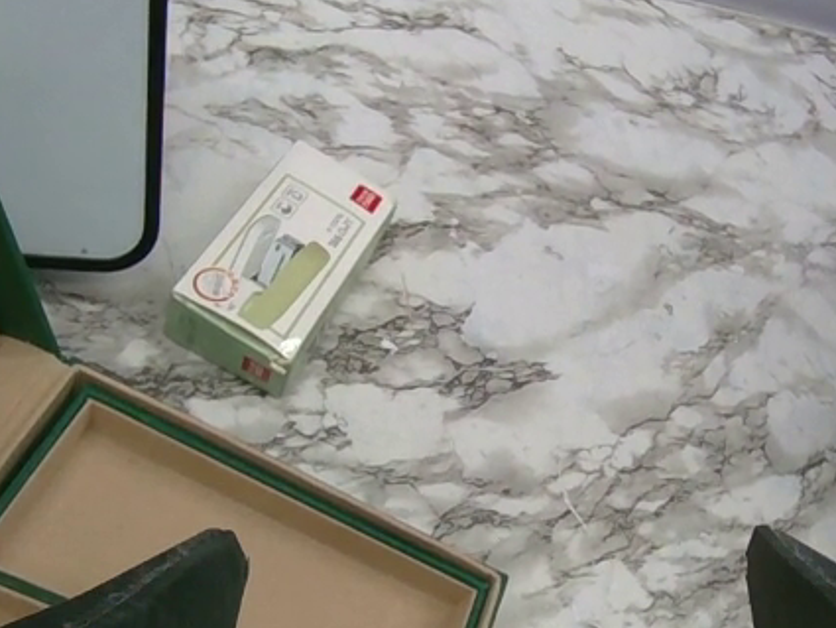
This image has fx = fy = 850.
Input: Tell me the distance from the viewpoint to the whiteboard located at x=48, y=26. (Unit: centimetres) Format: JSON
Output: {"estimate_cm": 28.6}
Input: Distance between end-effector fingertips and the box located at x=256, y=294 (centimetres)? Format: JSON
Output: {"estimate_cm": 24.0}
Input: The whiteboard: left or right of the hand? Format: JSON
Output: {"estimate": "left"}
